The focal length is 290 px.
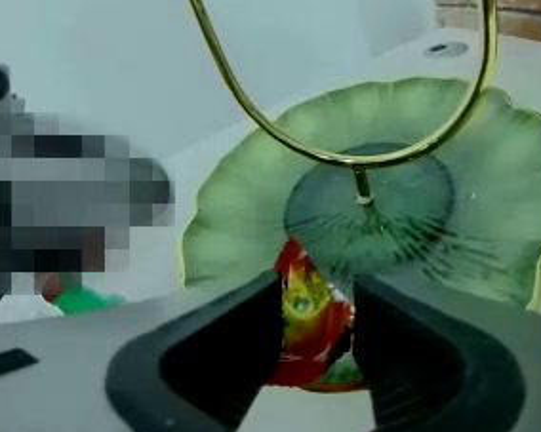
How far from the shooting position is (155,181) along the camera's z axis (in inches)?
5.07

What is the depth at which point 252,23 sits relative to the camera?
529 mm

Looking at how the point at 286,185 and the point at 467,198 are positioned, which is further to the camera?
the point at 286,185

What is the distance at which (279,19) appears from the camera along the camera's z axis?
52.5 centimetres

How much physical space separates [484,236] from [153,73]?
2.164 feet

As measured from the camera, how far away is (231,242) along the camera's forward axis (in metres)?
0.202

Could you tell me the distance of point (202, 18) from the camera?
0.479 ft

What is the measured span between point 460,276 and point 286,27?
0.605 m

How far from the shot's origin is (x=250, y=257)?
0.192 m

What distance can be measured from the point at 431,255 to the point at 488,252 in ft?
0.103

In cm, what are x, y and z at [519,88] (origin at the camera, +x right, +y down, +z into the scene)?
(24.7, -11.3, 20.3)

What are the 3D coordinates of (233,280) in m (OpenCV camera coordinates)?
(-0.013, 0.023, 0.108)

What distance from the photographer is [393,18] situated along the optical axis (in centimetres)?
49.4

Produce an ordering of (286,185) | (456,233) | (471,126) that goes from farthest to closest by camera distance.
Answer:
(286,185)
(471,126)
(456,233)

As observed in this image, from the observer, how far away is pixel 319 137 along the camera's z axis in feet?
0.835

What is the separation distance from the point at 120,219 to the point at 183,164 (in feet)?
0.944

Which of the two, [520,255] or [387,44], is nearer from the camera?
[520,255]

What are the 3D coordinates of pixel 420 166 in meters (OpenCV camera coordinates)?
(0.108, -0.032, 0.190)

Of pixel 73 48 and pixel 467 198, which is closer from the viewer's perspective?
pixel 467 198

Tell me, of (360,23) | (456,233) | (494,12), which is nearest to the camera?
(494,12)

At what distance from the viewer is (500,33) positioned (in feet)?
1.178

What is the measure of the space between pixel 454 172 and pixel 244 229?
0.494 feet

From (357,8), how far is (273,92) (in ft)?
0.905
